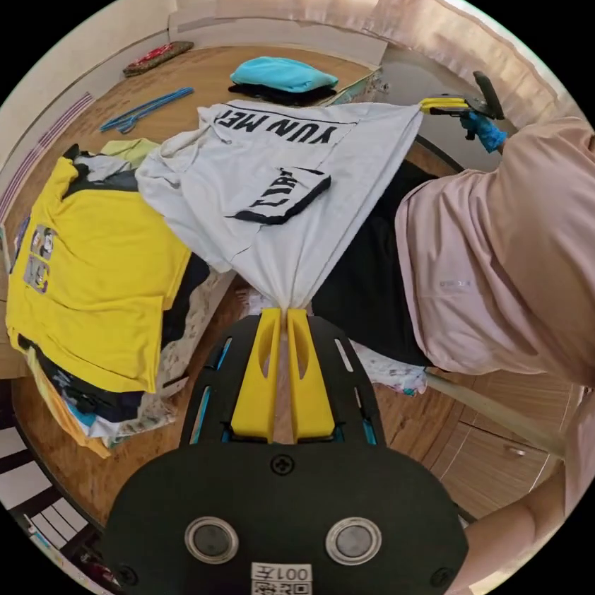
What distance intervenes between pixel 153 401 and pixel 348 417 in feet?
2.47

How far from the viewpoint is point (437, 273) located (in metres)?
0.22

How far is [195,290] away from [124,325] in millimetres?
189

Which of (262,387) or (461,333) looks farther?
(461,333)

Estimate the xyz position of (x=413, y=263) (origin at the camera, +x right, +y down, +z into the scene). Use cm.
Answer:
(16.8, -5.1, 26.0)

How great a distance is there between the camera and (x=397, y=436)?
37.52 inches

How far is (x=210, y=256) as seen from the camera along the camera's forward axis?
37.2 centimetres

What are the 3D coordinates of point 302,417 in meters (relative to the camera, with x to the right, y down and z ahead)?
(0.002, 0.042, 0.062)

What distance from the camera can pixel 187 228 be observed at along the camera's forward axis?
333mm

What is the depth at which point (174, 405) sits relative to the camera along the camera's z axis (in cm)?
80.3

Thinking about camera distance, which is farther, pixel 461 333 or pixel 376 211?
pixel 376 211

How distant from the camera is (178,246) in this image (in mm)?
338

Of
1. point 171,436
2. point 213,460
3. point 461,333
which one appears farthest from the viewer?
point 171,436

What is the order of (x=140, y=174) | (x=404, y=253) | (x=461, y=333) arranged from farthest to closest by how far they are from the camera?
(x=140, y=174) > (x=404, y=253) > (x=461, y=333)

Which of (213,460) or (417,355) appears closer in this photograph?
(213,460)

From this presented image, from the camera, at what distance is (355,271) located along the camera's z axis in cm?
29.5

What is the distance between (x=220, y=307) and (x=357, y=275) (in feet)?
2.47

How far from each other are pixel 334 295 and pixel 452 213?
214 mm

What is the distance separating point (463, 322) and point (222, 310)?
0.89 m

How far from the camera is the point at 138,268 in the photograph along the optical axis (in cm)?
30.7

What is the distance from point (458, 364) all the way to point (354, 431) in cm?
30.9

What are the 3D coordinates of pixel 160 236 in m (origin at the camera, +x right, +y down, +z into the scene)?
(-0.264, -0.124, 0.326)

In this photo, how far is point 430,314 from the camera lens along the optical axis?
0.776ft
